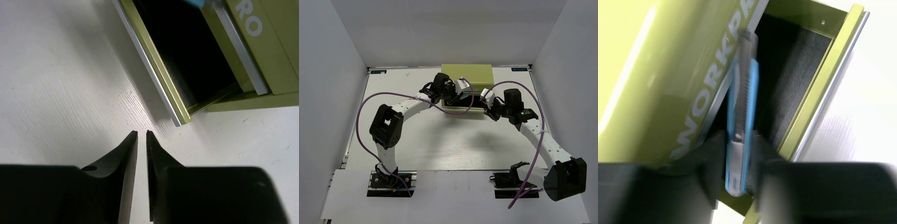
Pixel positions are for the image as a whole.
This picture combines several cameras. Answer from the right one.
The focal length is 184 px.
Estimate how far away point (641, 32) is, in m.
0.070
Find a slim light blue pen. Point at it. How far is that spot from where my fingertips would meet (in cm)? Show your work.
Where the fingertips would meet: pixel (737, 134), depth ≈ 14.9 cm
Slim light blue pen: pixel (740, 121), depth ≈ 13.2 cm
Forward = object depth − fingertip depth = 13.2 − 14.9 = -1.7 cm
Right of the fingertips ≈ 0.3 cm
Down from the fingertips ≈ -1.1 cm
Total distance = √(forward² + right² + down²) = √((-1.7)² + 0.3² + (-1.1)²) = 2.0 cm
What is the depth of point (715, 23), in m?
0.088
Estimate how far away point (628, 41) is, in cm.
7.1
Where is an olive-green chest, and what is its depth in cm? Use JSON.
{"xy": [654, 70], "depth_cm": 7.2}
